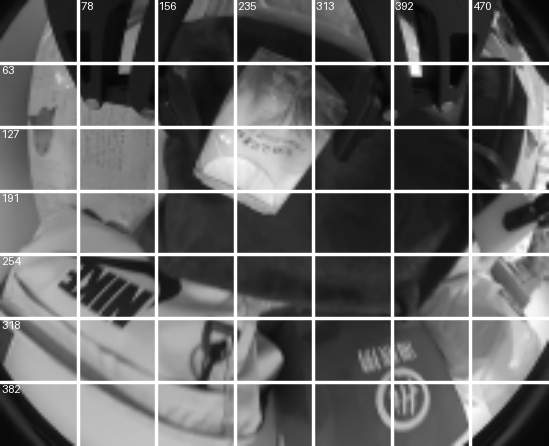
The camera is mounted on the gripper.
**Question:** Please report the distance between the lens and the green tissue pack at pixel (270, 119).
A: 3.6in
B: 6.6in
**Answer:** A

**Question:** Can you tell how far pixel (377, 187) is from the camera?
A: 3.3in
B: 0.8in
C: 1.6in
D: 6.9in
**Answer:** D

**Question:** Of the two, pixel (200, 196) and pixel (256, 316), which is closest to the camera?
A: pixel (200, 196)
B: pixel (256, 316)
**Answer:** A

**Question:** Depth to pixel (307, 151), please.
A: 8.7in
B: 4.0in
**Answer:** B

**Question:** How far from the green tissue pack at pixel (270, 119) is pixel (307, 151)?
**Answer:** 1.0in.

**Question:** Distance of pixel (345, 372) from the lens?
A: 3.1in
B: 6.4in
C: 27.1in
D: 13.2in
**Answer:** B

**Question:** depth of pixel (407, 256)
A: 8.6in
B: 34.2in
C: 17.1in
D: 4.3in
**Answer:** A

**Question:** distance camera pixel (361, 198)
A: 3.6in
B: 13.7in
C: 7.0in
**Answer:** C

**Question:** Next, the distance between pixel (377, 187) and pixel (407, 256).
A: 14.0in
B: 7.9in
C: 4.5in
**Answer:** C

